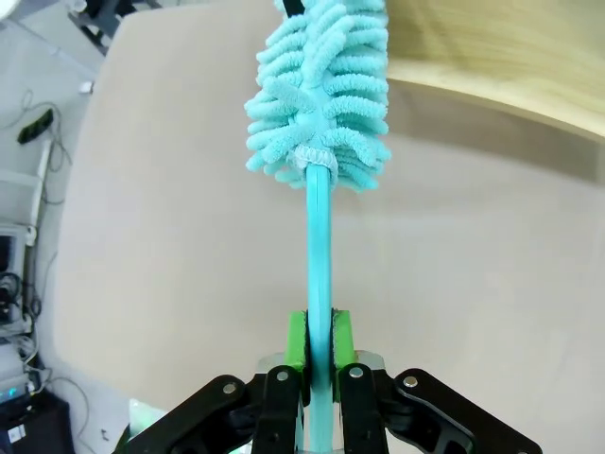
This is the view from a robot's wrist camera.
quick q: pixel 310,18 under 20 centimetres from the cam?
Yep.
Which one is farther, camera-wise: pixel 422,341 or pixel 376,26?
Pixel 422,341.
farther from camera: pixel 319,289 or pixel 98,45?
Pixel 98,45.
